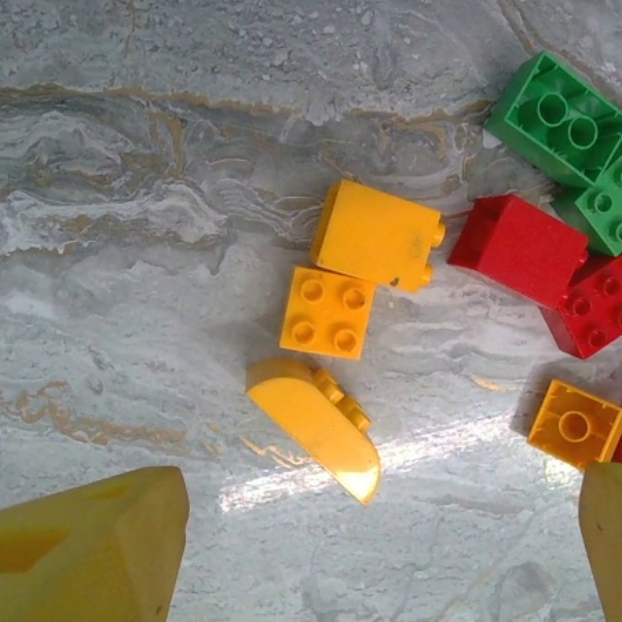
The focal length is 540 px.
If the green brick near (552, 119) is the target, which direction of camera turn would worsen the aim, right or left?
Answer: left
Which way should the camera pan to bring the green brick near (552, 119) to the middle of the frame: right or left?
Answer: right
